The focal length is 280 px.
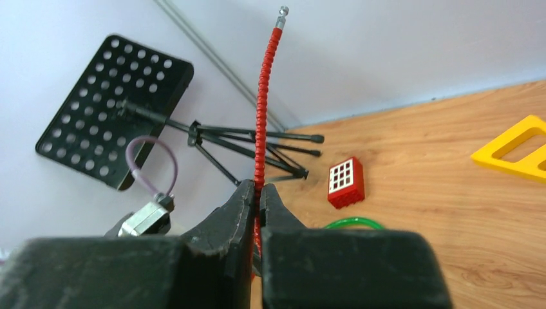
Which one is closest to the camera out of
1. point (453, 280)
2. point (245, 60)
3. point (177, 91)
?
point (453, 280)

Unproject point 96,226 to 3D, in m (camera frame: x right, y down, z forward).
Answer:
(-0.482, 0.204, 0.762)

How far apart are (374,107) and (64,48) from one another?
2.788ft

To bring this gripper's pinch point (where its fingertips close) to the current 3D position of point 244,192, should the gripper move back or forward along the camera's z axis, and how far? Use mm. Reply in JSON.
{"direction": "back", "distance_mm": 28}

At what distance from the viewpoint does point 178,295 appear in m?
0.037

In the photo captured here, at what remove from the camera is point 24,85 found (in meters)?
0.701

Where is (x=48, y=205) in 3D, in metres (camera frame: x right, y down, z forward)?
(-0.575, 0.137, 0.709)

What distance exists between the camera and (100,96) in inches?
29.70

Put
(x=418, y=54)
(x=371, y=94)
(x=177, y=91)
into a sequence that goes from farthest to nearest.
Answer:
(x=177, y=91) → (x=371, y=94) → (x=418, y=54)

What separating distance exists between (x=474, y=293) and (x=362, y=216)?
7.94 inches

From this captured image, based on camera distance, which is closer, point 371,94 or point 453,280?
point 453,280

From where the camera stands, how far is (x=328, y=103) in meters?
0.810

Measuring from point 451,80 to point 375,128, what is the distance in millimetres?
176

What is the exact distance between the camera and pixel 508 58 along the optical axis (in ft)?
1.487

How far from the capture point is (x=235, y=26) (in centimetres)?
77.7

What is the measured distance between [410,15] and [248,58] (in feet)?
1.600

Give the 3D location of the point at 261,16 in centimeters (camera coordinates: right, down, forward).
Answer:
(-2.3, -34.5, 69.6)

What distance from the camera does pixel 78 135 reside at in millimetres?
721

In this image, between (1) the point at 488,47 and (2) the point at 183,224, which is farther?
(2) the point at 183,224

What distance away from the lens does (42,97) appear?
71.9 cm

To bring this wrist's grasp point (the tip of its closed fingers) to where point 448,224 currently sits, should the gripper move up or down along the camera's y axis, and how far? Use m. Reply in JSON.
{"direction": "down", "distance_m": 0.080}

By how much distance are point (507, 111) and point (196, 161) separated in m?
0.786

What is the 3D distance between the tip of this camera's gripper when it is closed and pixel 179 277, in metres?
0.112

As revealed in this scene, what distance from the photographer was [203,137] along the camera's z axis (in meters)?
0.669

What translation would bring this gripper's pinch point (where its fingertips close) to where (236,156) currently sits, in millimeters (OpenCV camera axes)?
(-111, -5, 820)

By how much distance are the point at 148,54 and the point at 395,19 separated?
653mm

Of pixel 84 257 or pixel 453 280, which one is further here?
pixel 453 280
